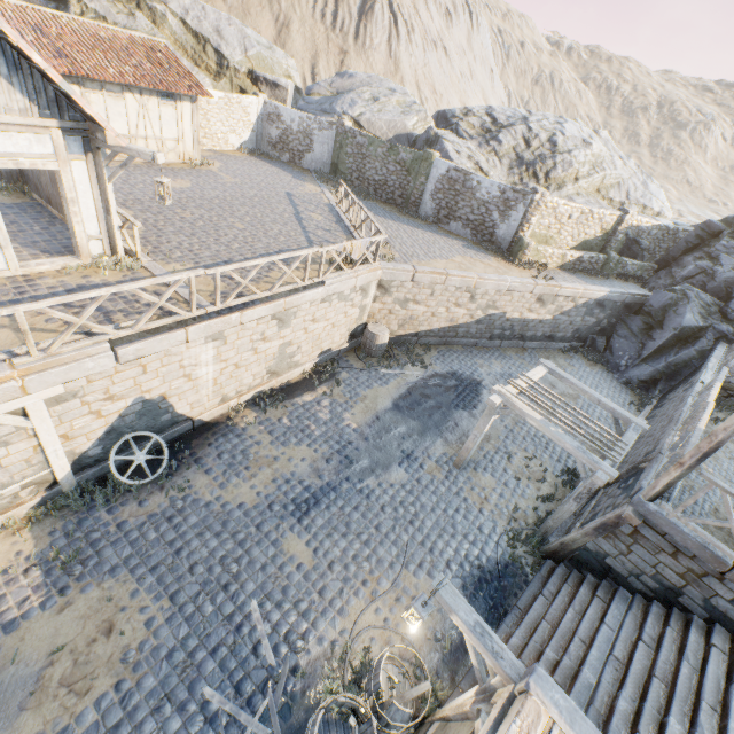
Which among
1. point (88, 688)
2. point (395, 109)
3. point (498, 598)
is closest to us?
point (88, 688)

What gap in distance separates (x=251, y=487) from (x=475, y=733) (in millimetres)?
6395

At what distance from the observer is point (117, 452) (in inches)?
338

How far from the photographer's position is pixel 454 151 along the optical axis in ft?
70.0

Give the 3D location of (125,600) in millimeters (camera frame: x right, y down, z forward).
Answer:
(-4461, 4312, 6781)

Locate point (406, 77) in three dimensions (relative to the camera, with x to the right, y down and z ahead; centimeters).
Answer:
(468, -3427, 4344)

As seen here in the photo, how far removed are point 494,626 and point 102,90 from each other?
73.4 ft

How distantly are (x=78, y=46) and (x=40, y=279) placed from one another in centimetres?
1242

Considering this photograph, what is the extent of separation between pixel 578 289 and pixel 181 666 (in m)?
19.1

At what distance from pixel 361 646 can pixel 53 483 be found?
7.15 m

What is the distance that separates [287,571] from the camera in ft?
25.6

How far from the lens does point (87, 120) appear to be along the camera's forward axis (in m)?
7.71

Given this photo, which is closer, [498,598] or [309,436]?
[498,598]

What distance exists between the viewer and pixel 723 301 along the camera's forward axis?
664 inches

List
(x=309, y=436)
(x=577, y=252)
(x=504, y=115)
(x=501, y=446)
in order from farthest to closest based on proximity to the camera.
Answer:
(x=504, y=115), (x=577, y=252), (x=501, y=446), (x=309, y=436)

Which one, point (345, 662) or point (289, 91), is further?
point (289, 91)

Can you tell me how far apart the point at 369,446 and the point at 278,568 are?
4234mm

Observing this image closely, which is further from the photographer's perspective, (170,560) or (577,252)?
(577,252)

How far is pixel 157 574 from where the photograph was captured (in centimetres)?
722

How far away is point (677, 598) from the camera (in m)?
7.34

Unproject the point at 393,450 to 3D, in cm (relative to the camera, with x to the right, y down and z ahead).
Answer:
(82, 253, 1116)

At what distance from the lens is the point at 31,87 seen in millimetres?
6848

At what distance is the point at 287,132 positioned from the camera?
76.9 feet
